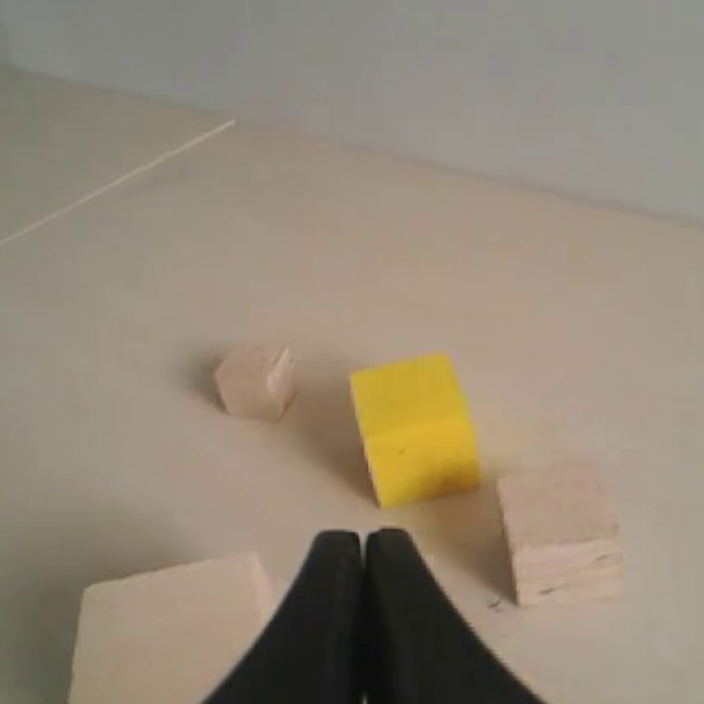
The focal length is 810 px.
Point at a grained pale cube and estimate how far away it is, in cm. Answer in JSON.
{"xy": [562, 532], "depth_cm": 39.5}
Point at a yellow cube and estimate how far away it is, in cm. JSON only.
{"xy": [415, 425], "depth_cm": 44.9}
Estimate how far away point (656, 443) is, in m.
0.492
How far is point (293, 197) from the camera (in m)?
0.846
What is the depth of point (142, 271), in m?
0.776
